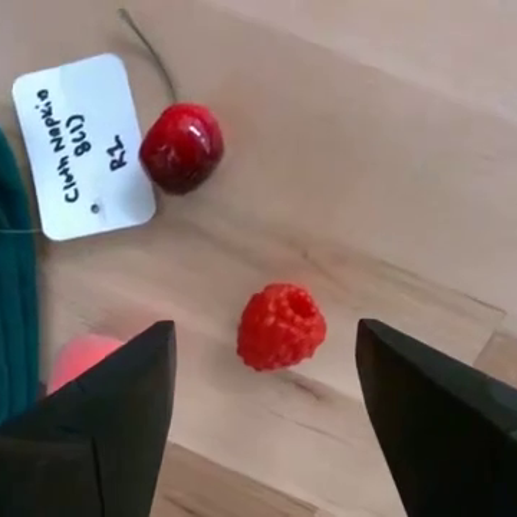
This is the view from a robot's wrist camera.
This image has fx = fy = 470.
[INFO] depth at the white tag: 13.9cm
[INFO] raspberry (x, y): 282,326
